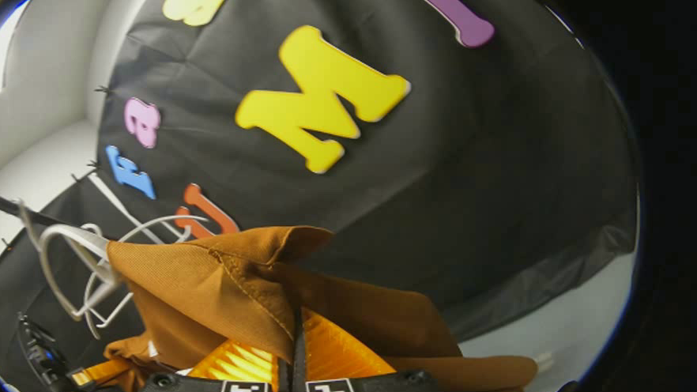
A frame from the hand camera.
What distance is pixel (302, 54) from the camera at? Roughly is fine. 52 cm or so.
Give the depth of pixel (417, 124) relative to the camera. Roughly is fine. Approximately 57 cm.
Let me know the depth of pixel (288, 183). Roughly is fine. Looks like 74 cm.
Pixel (302, 54) and pixel (417, 124): distance? Roughly is fine. Best guess: 33 cm.
